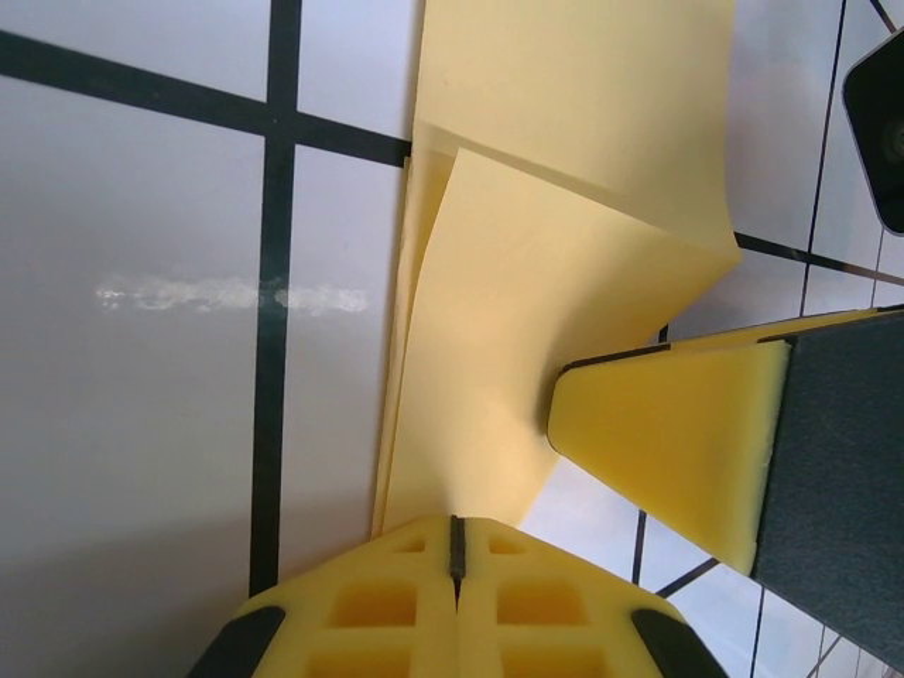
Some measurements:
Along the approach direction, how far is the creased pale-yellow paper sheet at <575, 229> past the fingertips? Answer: 35 mm along the approach axis.
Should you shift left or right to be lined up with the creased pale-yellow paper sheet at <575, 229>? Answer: Easy: right.
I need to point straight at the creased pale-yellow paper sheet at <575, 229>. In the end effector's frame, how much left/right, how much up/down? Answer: You'd move 22 mm to the right and 45 mm up.
